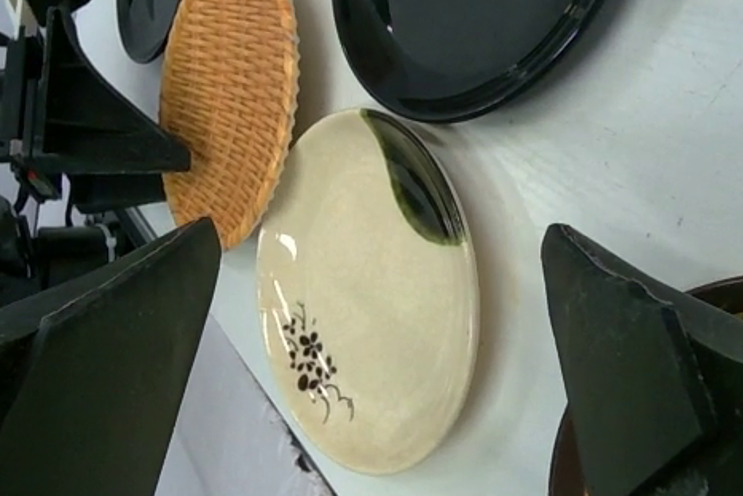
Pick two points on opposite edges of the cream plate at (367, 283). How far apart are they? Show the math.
Actual size ~ 15.5 cm
Edge pixels: (367, 110), (367, 472)
Apparent size = 472 - 110 = 362 px
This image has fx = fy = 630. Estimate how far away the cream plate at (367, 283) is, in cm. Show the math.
Distance = focal length * actual size / apparent size = 630 * 15.5 / 362 = 27.0 cm
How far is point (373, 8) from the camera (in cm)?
27.5
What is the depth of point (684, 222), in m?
0.18
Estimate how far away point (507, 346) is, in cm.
22.4
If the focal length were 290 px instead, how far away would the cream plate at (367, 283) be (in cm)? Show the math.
Distance = focal length * actual size / apparent size = 290 * 15.5 / 362 = 12.4 cm
